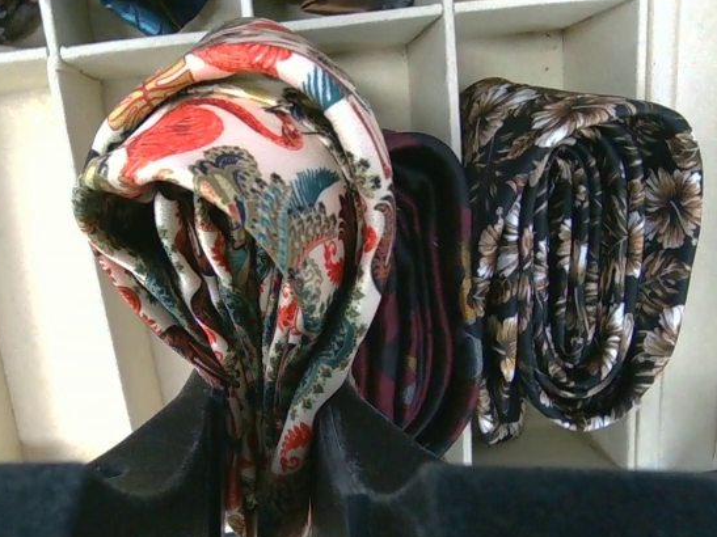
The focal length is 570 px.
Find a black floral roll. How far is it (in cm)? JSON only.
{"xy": [583, 163], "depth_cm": 17.7}
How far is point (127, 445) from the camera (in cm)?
8.4
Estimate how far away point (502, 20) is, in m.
0.18
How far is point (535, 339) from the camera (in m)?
0.18
